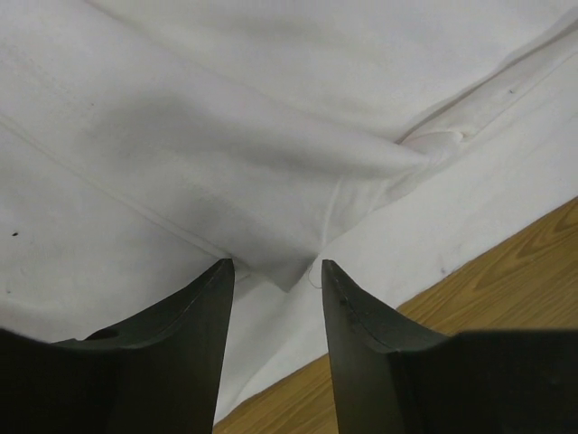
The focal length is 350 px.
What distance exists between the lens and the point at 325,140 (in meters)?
0.14

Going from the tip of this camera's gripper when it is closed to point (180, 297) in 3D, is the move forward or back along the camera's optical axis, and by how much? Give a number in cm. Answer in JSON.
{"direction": "back", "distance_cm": 5.0}

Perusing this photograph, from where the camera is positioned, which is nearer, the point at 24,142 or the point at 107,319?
the point at 24,142

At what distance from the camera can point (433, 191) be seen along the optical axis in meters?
0.18

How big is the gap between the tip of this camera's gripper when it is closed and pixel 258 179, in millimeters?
37

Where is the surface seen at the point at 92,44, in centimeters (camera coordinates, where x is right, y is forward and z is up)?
(-6.1, 10.8, 5.5)

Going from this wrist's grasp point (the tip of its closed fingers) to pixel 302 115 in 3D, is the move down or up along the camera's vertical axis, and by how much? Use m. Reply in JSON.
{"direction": "up", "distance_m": 0.060}

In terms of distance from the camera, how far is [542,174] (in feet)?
0.64

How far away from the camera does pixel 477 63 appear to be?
0.15 m

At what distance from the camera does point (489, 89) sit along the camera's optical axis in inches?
6.36

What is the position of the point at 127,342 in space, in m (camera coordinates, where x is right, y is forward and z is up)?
(-0.030, 0.065, -0.022)

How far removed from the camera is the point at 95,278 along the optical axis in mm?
138

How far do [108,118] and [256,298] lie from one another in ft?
0.32

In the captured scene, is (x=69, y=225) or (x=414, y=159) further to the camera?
(x=414, y=159)

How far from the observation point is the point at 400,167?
0.15m

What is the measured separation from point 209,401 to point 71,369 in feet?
0.21

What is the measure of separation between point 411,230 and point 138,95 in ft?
0.45

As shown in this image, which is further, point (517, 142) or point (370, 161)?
point (517, 142)

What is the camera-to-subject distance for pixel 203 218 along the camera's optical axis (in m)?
0.14

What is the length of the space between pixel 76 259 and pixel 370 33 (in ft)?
0.47

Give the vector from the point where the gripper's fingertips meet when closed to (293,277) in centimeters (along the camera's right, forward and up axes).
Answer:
(0.7, 1.8, -0.8)

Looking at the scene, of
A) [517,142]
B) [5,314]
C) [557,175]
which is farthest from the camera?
[557,175]

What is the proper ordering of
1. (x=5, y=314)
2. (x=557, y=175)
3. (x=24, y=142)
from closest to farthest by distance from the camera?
(x=24, y=142), (x=5, y=314), (x=557, y=175)

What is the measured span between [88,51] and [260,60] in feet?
0.18

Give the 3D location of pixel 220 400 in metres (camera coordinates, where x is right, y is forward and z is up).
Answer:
(-0.037, 0.185, -0.094)

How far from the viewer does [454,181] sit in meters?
0.18

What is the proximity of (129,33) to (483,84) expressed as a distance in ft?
0.48
